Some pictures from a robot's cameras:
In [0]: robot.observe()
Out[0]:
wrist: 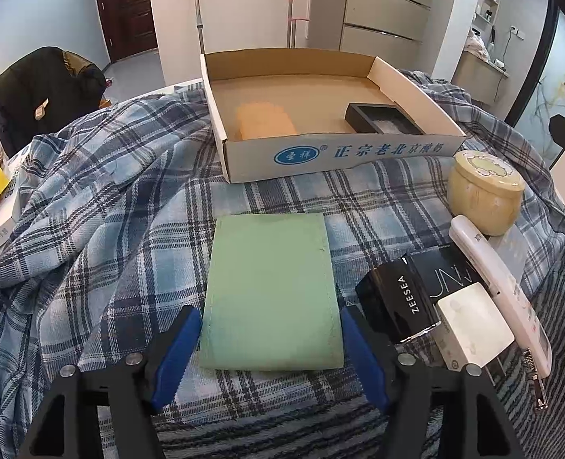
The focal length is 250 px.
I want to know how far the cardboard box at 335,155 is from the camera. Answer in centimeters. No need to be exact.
I'd say 17 centimetres.
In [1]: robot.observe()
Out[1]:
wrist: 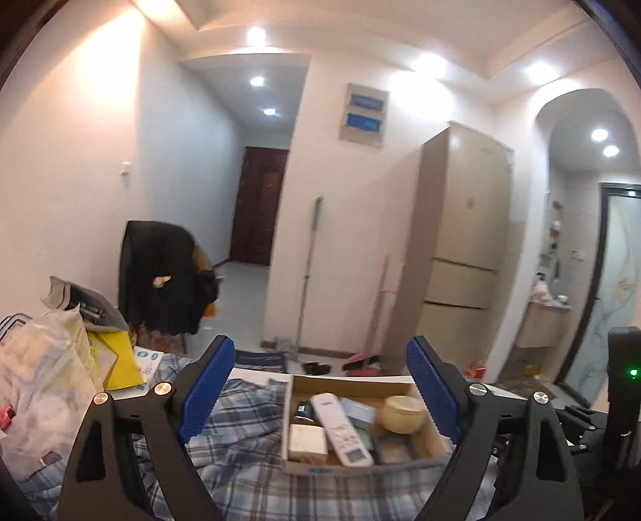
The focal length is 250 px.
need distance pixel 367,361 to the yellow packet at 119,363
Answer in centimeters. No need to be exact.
Around 157 centimetres.
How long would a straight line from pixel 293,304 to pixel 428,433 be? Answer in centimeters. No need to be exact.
Roughly 152 centimetres in a straight line.
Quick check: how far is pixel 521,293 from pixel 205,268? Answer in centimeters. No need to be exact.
Close to 217 centimetres.
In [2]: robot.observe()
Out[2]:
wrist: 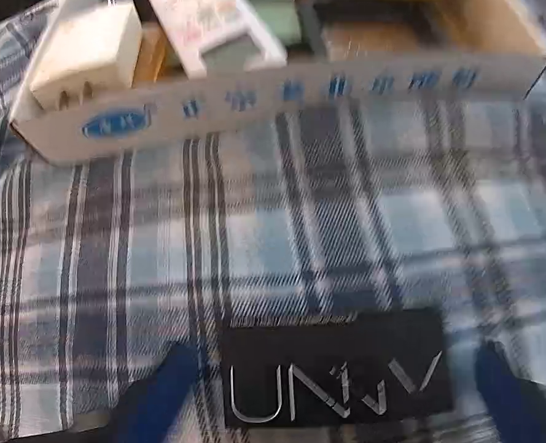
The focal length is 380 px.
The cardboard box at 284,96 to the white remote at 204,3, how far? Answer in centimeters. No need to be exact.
Looks like 7 centimetres.
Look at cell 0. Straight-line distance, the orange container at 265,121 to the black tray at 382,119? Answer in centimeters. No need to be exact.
It's about 13 centimetres.
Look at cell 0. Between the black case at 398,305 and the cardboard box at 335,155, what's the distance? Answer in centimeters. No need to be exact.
~11 centimetres
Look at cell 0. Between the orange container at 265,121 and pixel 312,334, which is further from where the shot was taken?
The orange container at 265,121 is the more distant one.
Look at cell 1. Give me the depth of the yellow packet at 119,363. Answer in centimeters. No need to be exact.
Depth: 30 centimetres.
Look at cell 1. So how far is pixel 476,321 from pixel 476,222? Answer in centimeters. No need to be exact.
Roughly 62 centimetres.
